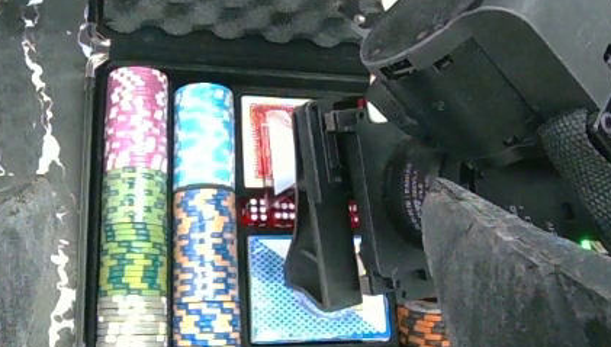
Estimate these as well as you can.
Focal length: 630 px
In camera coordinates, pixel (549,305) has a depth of 94 millimeters.
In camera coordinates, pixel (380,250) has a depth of 292 millimeters.
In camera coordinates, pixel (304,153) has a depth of 303 millimeters.
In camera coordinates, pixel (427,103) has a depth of 205 millimeters.
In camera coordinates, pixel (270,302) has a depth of 393 millimeters.
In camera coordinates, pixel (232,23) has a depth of 411 millimeters.
